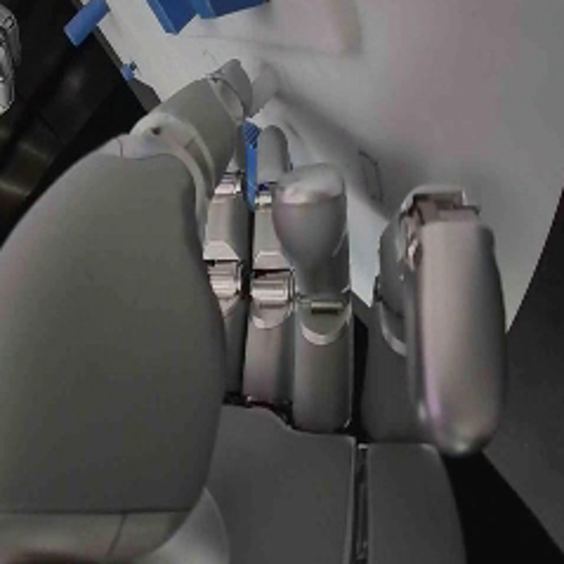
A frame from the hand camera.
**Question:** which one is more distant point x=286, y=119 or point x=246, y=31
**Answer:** point x=286, y=119

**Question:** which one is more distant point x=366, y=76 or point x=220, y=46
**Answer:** point x=220, y=46

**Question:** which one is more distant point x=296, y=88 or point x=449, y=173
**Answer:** point x=296, y=88

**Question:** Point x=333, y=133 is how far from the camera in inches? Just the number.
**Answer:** 4.6

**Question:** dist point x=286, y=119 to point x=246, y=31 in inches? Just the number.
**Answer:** 1.8

